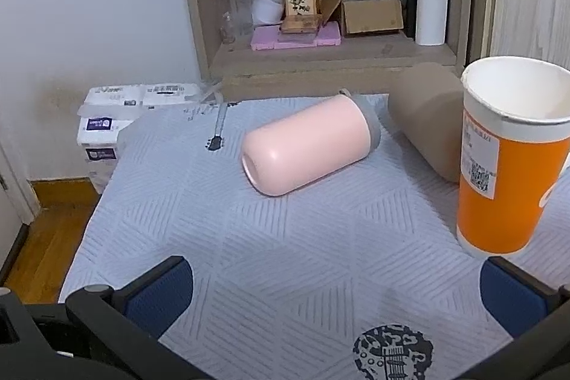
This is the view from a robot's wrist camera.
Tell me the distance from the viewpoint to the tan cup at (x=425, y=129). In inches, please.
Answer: About 14.9 in
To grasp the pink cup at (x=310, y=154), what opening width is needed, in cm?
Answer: About 6.1 cm
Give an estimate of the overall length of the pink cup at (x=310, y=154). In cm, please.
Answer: About 12.3 cm
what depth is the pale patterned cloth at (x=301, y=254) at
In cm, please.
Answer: About 33.3 cm
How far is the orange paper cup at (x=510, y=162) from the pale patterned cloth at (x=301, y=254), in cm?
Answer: About 16.7 cm
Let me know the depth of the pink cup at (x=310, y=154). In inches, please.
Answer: About 14.6 in
